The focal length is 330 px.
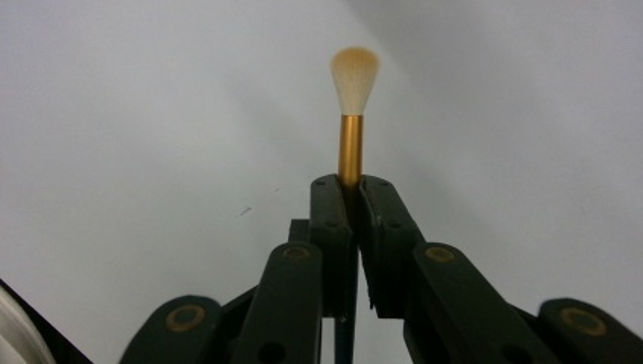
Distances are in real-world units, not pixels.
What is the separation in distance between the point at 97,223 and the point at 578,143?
0.241 m

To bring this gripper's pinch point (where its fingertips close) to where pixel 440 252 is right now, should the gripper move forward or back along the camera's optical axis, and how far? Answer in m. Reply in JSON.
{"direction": "back", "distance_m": 0.042}

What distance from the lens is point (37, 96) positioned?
0.155 meters

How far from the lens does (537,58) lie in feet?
0.506

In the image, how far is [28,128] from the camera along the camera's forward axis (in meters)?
0.157

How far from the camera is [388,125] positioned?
15.8 centimetres

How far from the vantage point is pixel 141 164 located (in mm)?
160

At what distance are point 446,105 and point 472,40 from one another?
0.104 feet

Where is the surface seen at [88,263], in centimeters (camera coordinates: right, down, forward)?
(-11.8, 4.2, 16.7)

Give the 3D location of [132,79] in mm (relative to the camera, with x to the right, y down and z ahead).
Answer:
(-89, -48, 155)

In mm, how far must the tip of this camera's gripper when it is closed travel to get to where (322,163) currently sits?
51

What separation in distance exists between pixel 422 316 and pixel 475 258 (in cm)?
11.8

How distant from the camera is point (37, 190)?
16.2 centimetres

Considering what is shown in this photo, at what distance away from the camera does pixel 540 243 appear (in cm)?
16.7

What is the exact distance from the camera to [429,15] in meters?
0.151

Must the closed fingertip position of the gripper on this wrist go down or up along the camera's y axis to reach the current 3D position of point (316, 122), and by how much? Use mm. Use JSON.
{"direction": "up", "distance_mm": 35}

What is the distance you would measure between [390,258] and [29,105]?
0.183m

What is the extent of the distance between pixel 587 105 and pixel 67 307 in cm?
28.0

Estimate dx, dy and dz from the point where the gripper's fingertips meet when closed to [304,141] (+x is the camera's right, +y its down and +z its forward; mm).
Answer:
(-17, -26, 47)

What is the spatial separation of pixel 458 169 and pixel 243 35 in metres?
0.121

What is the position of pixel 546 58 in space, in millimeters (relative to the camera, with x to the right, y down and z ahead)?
(106, -58, 154)

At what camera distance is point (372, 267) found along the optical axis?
0.076 metres
